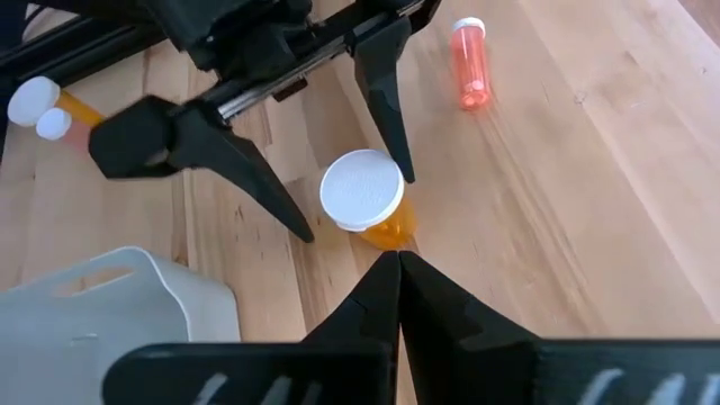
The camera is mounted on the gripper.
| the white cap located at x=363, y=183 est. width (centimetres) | 4.3 |
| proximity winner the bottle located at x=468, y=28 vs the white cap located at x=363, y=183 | white cap |
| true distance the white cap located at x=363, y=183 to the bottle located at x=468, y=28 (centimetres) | 15.6 |
